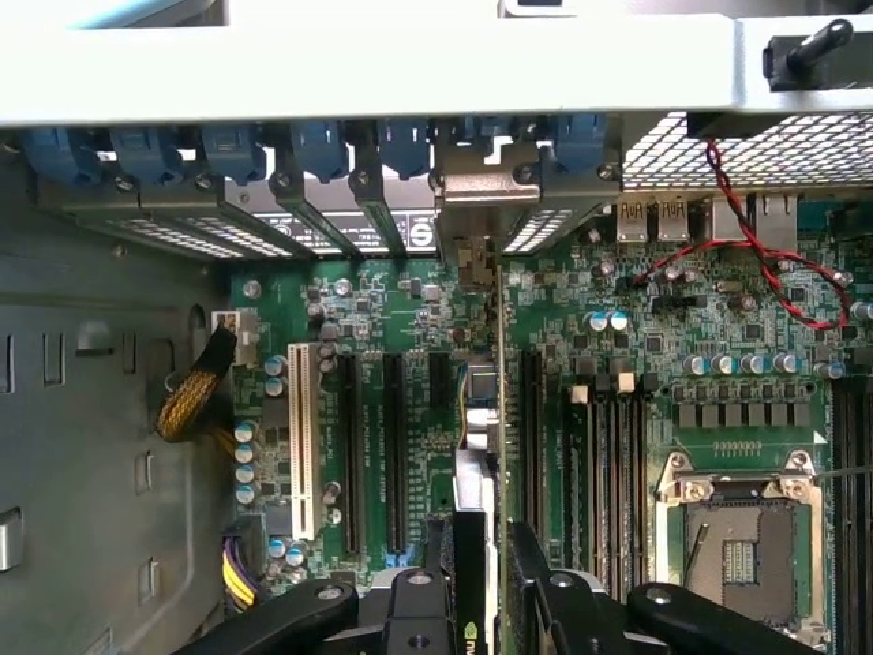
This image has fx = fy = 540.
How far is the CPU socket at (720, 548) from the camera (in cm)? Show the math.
Actual span ≈ 7.7 cm
Endpoints: (656, 548), (823, 548)
Apparent span = 823 - 656 = 167 px
Depth = focal length × actual span / apparent span = 540 × 7.7 / 167 = 24.9 cm
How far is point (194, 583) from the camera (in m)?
0.22
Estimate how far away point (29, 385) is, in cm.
13.4
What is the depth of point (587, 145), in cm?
12.2
